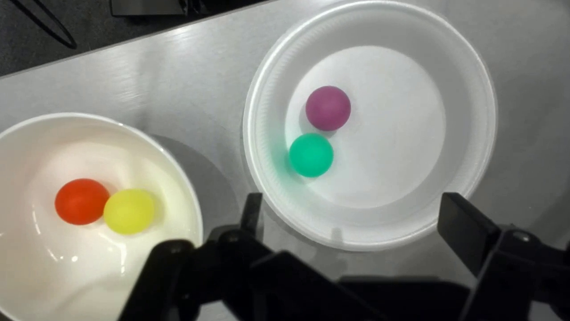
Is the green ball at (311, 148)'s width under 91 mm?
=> yep
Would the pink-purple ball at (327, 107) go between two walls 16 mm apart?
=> nope
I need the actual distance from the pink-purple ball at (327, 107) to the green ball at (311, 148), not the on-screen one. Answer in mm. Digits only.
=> 38
